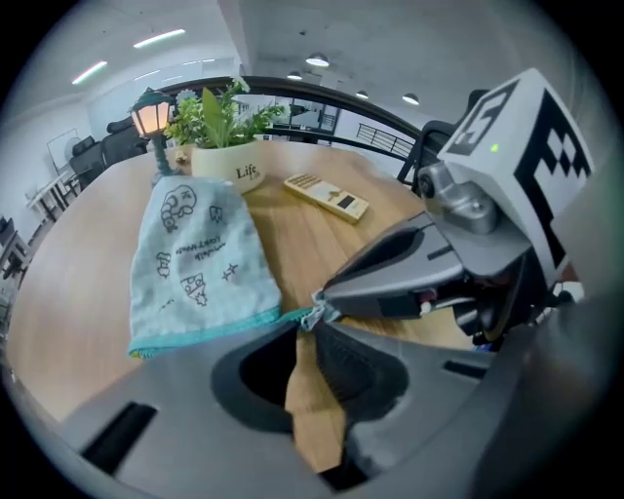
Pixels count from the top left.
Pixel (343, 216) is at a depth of 22 cm.
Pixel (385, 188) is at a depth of 36 cm.
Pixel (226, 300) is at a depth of 10 cm.
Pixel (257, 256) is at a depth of 13 cm.
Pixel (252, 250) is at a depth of 13 cm.
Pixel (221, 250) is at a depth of 13 cm.
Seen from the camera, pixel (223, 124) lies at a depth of 15 cm.
